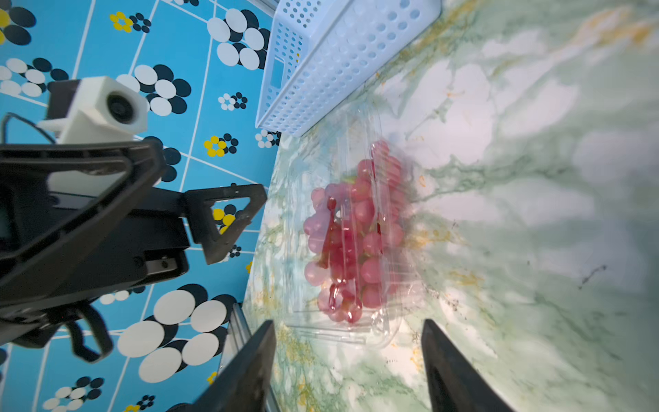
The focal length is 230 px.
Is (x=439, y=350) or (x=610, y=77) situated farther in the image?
(x=610, y=77)

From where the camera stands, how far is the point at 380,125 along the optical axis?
261mm

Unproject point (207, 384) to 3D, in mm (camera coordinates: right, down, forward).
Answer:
(-39, 49, 66)

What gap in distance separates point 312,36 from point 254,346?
565mm

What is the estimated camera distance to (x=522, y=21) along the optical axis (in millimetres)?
162

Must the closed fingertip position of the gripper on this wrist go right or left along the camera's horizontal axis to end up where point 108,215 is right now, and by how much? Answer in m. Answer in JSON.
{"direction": "left", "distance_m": 0.103}

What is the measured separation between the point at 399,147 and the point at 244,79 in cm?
50.5

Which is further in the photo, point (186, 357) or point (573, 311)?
point (186, 357)

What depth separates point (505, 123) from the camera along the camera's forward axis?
0.16m

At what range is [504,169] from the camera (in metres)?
0.15

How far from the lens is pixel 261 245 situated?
504 mm

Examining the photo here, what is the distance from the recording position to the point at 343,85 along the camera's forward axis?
310 millimetres

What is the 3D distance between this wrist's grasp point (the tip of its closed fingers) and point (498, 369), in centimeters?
10.6

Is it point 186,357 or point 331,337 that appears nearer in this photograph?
point 331,337

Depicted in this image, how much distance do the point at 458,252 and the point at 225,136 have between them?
0.57 metres

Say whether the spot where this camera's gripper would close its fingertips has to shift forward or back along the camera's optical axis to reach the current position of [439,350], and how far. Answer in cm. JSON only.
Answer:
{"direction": "back", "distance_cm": 2.1}

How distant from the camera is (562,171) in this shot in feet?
0.42

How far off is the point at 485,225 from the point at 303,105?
0.961 feet

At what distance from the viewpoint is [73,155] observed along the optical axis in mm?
103

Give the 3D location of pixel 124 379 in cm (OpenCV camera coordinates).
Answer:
(-46.6, 35.3, 49.1)

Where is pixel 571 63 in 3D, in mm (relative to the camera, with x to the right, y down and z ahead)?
(135, -76, 135)

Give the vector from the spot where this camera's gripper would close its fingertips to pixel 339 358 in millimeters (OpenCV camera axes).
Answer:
(-3, 101, 143)

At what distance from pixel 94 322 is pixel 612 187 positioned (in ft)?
1.01

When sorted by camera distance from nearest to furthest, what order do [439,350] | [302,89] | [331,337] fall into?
[439,350], [331,337], [302,89]

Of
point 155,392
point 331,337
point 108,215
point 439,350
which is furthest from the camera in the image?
point 155,392

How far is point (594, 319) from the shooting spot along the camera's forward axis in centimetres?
10.9
